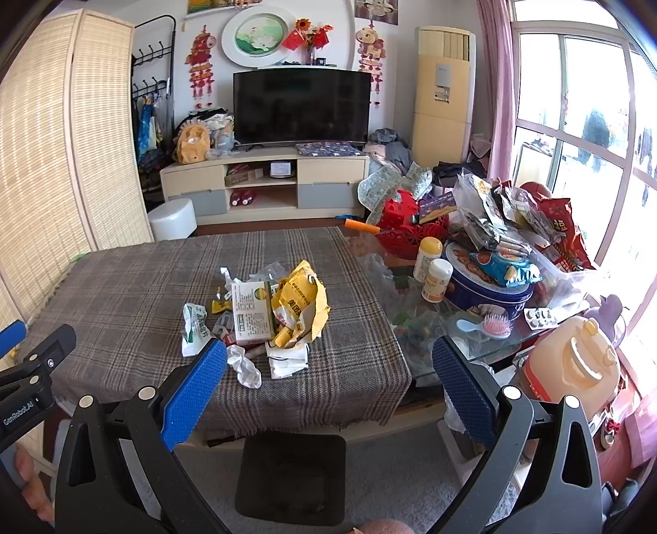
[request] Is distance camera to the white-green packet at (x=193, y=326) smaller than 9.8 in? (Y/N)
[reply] N
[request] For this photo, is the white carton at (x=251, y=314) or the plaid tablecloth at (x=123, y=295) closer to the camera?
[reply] the white carton
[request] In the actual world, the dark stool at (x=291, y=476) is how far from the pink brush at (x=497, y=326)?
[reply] about 19.1 in
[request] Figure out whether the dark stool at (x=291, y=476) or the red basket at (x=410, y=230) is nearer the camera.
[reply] the dark stool
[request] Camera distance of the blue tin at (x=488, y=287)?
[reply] about 17.4 in
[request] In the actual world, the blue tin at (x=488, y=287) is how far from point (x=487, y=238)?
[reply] about 4.0 in
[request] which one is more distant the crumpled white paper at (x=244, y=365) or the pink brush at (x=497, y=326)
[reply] the pink brush
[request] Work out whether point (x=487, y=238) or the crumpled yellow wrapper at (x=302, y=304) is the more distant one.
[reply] point (x=487, y=238)
